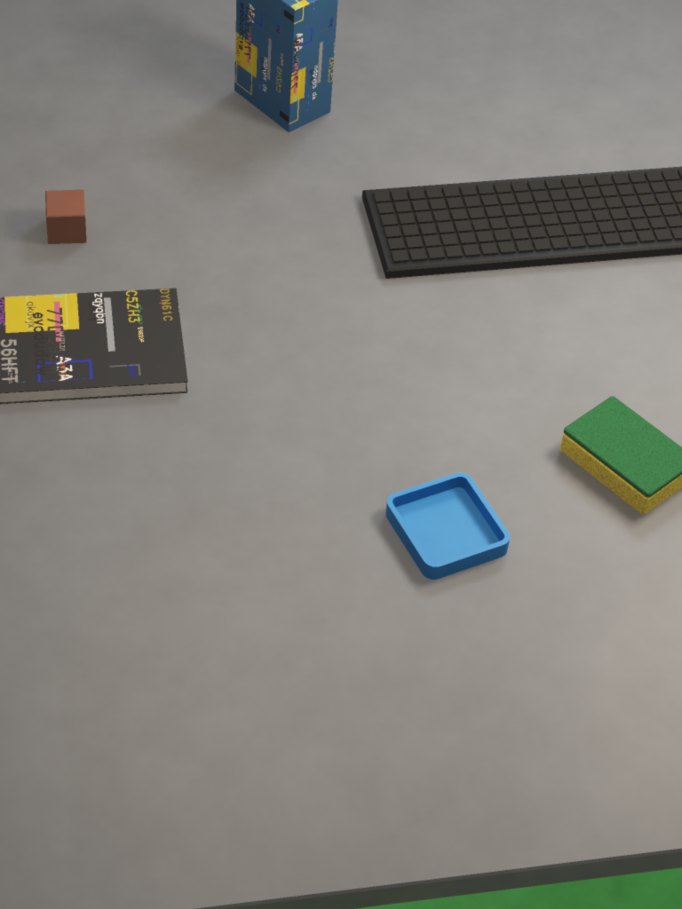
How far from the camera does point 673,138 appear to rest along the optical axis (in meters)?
2.145

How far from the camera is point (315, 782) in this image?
1542 mm

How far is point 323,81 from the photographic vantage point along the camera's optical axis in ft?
6.881

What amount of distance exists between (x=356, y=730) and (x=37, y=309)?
0.569 meters

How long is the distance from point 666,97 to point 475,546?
0.737 metres

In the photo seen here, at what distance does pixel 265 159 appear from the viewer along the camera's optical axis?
2078mm

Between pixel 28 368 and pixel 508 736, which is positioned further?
pixel 28 368

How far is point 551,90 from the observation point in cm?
219.3

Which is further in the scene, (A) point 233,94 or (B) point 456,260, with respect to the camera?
(A) point 233,94

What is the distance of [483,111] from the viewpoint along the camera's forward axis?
215.9 centimetres

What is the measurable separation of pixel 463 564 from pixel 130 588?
29.7 centimetres

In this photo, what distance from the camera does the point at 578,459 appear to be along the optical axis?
1.790m

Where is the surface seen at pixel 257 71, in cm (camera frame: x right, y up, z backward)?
(-9.2, 42.4, -210.1)

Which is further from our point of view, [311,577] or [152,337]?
[152,337]

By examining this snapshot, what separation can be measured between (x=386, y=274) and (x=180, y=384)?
0.873 feet

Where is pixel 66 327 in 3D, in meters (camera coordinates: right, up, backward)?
(-0.270, 0.125, -1.860)

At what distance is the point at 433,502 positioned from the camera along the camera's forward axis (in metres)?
1.750
